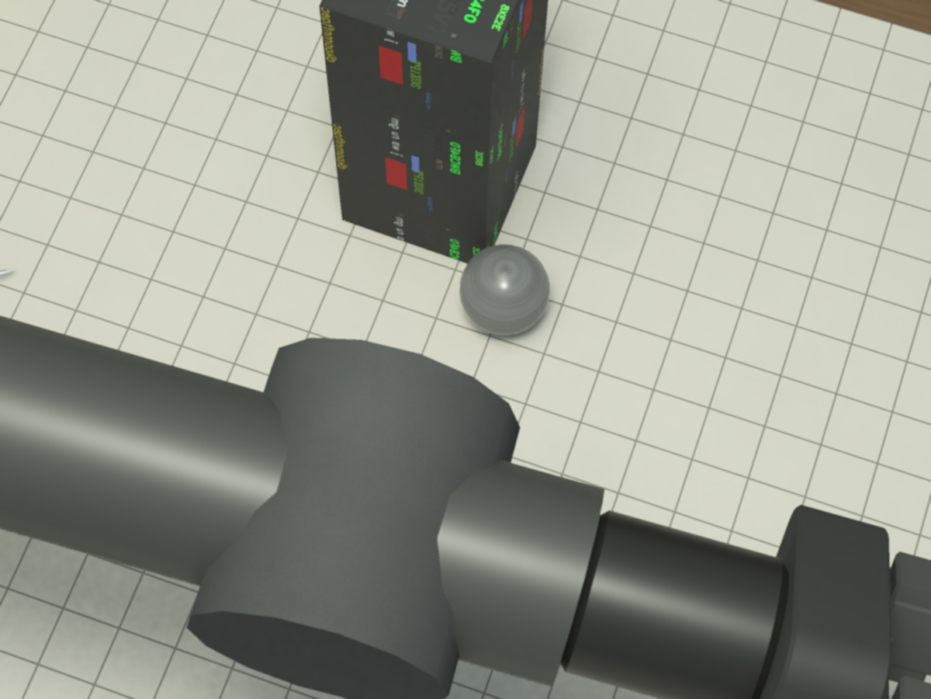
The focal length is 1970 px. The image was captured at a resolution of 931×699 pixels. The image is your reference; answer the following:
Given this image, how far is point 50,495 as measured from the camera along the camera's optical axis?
57.5 centimetres

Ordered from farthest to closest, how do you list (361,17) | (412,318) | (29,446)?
(412,318) > (361,17) > (29,446)

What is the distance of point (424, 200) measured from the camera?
2.784 ft

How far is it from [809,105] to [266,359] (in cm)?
28.1

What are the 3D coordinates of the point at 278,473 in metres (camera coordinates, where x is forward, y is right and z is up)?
(0.576, -0.055, -0.036)

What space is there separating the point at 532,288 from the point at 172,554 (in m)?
0.303

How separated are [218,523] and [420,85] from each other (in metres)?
0.248

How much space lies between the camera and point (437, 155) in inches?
31.80

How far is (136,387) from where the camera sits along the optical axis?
582 mm

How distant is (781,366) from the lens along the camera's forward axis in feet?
2.860

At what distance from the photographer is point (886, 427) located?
86.1 cm

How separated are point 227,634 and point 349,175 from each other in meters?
0.312

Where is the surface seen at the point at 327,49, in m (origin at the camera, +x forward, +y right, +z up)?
(0.763, -0.053, 0.116)

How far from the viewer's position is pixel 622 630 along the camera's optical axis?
1.891 feet

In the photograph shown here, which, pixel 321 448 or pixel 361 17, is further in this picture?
pixel 361 17

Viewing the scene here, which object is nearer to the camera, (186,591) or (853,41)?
(186,591)

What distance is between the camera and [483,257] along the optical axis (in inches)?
33.56
